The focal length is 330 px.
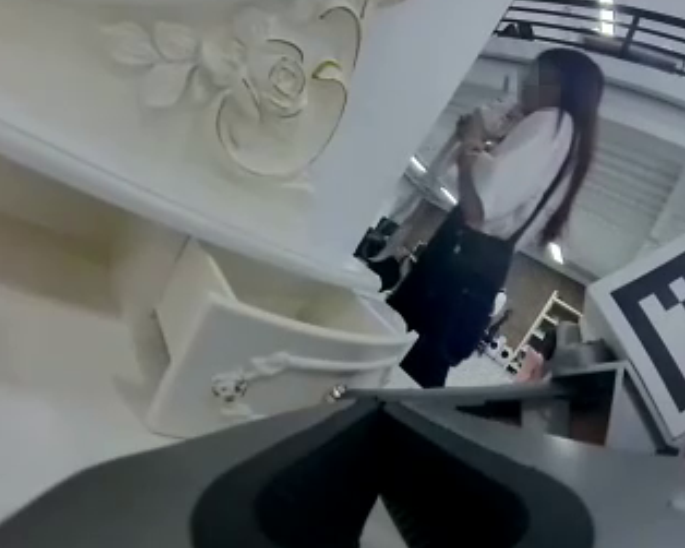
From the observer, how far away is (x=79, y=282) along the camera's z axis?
0.190 meters

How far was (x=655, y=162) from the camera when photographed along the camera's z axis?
6.431 feet

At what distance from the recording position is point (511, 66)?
2196mm

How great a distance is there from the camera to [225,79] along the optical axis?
0.231 m

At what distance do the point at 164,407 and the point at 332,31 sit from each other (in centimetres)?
31.2

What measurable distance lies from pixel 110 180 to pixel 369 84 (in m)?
0.321

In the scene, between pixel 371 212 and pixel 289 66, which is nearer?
pixel 289 66

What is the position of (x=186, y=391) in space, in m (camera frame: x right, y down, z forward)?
(-0.067, 0.051, 0.134)

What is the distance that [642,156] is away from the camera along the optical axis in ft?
6.669

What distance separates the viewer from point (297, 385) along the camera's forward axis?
157mm

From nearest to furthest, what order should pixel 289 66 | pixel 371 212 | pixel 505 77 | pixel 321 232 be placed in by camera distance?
pixel 289 66 < pixel 321 232 < pixel 371 212 < pixel 505 77

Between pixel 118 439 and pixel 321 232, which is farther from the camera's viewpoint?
pixel 321 232

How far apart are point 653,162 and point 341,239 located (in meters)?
3.154

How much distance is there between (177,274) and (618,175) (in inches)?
148.00

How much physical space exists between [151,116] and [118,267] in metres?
0.114

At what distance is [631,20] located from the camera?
67.66 inches

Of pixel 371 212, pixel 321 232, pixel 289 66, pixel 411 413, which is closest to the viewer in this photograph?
pixel 411 413

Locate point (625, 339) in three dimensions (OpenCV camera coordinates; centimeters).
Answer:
(10.0, 2.6, 9.3)

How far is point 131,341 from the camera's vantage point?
18.2cm

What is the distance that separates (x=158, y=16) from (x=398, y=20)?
27.2cm

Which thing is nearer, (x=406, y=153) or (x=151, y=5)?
(x=151, y=5)

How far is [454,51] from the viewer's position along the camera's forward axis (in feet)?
1.332

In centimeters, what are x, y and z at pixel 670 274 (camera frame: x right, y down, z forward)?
(13.2, 0.3, 9.7)
